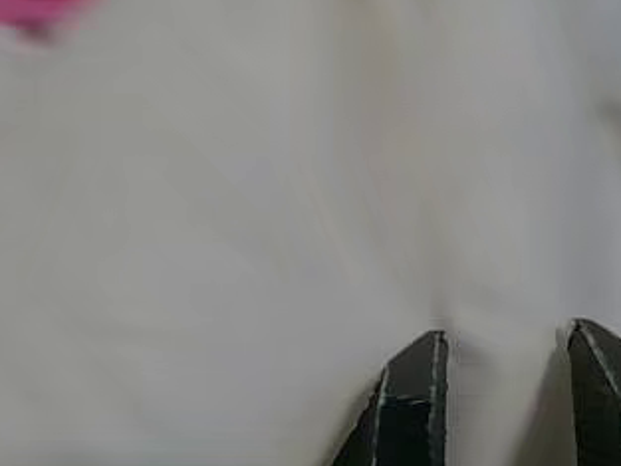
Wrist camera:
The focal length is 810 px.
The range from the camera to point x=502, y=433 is 10.3 centimeters.
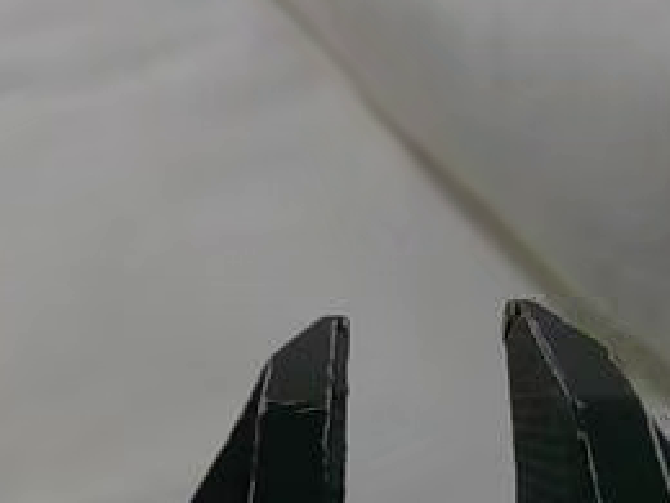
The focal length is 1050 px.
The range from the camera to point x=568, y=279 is 24.5 centimeters.
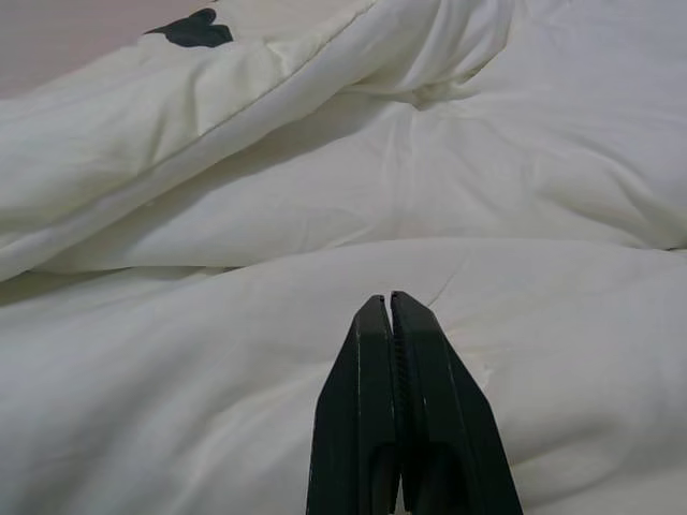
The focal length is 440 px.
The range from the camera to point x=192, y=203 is 20.5 centimeters.
